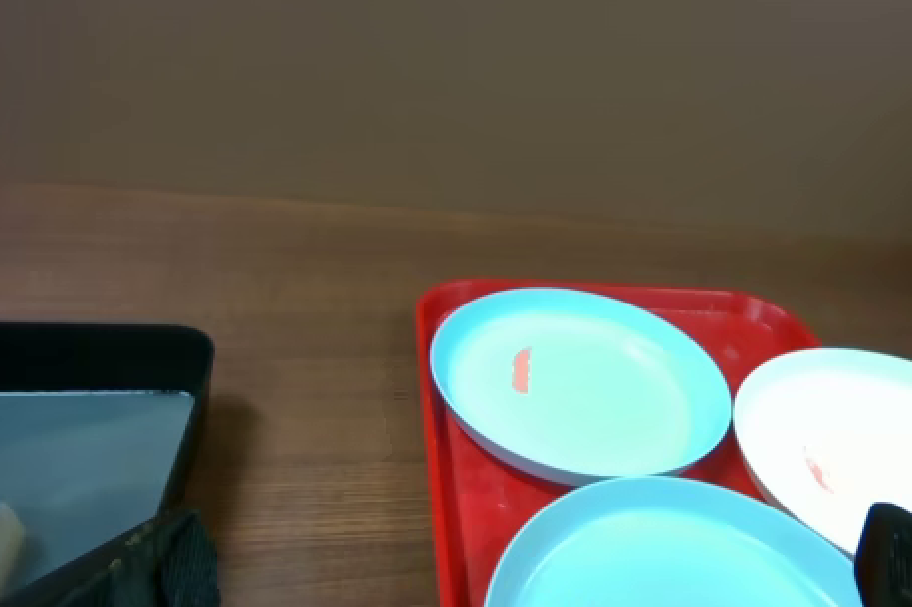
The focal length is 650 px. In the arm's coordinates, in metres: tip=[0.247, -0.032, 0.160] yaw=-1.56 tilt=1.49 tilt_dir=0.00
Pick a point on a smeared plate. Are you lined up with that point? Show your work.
Smeared plate: pixel (582, 389)
Spot straight below the gripper: below the picture
Offset right in the picture ≈ 0.057 m
Offset up in the picture ≈ 0.262 m
Picture right, in the arm's axes = (cos(yaw), sin(yaw)) = (cos(-1.56), sin(-1.56)) = (0.011, -1.000)
Picture up, in the arm's axes = (-sin(yaw), cos(yaw)) = (1.000, 0.011)
Move = offset right · picture right + offset up · picture up = 0.057 · (0.011, -1.000) + 0.262 · (1.000, 0.011) = (0.263, -0.054) m
Target = tip + move = (0.247, -0.032) + (0.263, -0.054) = (0.510, -0.086) m
Length of the move = √(0.263² + (-0.054)²) = 0.268 m
Lined up (within 0.02 m)? 0.268 ≥ 0.02, so no
